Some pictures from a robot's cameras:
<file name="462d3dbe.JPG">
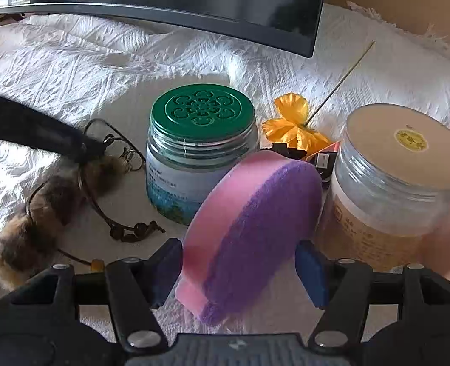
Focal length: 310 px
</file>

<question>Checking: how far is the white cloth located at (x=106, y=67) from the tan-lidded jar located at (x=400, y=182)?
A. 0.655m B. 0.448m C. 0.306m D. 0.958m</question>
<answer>C</answer>
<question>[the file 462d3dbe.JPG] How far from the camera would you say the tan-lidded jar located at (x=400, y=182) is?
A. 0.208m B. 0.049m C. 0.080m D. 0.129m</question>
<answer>D</answer>
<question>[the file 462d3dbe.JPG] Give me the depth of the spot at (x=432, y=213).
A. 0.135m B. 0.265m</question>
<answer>A</answer>
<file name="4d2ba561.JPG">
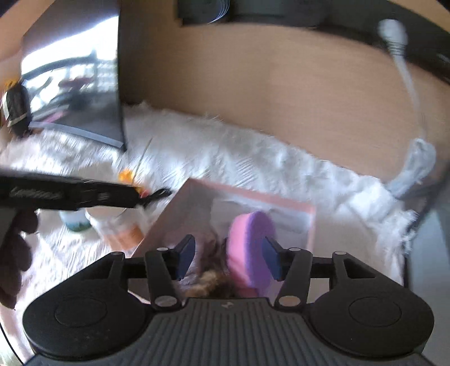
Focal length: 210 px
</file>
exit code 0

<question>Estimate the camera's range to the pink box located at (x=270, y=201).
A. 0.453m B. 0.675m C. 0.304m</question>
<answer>C</answer>
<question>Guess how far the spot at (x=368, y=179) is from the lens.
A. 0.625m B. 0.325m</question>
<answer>B</answer>
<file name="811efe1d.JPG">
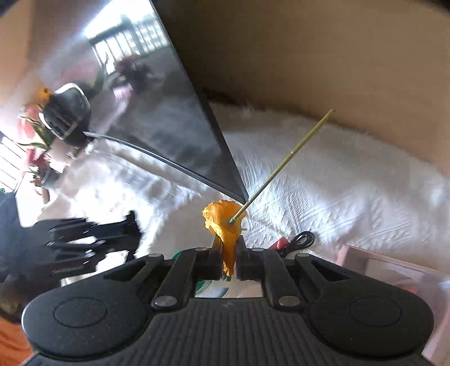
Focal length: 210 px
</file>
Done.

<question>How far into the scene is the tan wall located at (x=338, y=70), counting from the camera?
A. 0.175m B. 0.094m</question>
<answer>A</answer>
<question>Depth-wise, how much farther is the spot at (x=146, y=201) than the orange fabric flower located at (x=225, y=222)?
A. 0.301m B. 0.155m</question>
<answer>A</answer>
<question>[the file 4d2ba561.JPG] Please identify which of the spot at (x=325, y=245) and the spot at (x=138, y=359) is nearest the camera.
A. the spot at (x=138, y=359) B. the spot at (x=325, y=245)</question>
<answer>A</answer>
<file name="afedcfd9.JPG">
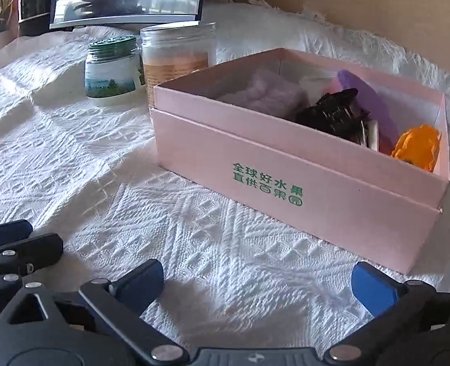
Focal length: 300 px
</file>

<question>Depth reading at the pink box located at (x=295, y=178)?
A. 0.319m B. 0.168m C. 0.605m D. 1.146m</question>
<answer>B</answer>
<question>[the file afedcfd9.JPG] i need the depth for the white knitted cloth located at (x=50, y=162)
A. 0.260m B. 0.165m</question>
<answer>A</answer>
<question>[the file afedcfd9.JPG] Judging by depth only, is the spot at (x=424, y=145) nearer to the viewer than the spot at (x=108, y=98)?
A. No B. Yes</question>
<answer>B</answer>
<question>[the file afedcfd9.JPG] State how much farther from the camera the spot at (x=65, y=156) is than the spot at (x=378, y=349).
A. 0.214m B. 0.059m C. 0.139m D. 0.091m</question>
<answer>A</answer>
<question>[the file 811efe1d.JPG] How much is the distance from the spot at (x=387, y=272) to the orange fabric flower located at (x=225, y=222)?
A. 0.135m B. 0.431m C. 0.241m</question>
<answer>C</answer>
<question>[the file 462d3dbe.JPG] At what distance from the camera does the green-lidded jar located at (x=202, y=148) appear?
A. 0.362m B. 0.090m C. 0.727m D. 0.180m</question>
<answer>D</answer>
